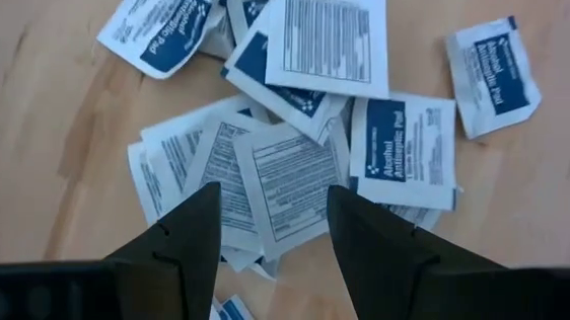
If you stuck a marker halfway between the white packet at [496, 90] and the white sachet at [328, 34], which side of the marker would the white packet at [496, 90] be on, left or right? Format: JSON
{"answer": "right"}
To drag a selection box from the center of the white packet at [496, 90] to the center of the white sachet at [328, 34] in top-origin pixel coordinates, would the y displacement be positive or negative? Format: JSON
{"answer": "negative"}
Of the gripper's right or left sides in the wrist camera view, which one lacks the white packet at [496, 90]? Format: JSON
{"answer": "left"}
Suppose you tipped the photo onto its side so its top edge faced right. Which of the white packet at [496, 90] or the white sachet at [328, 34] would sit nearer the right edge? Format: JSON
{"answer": "the white sachet"}
